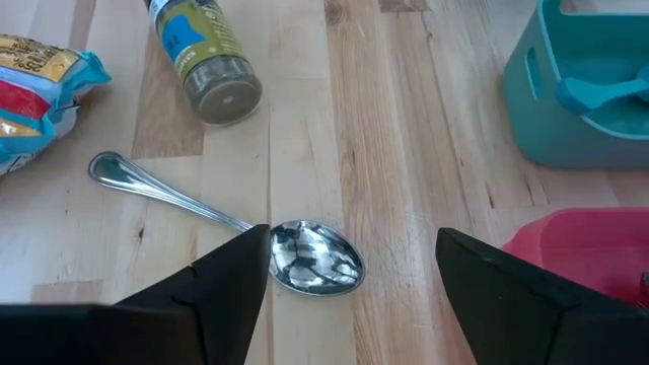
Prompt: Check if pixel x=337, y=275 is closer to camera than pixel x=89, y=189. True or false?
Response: True

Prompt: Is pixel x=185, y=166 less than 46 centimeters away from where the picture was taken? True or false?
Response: True

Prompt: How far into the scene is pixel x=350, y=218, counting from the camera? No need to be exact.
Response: ~20 centimeters

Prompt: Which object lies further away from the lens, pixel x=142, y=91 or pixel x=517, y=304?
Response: Pixel x=142, y=91

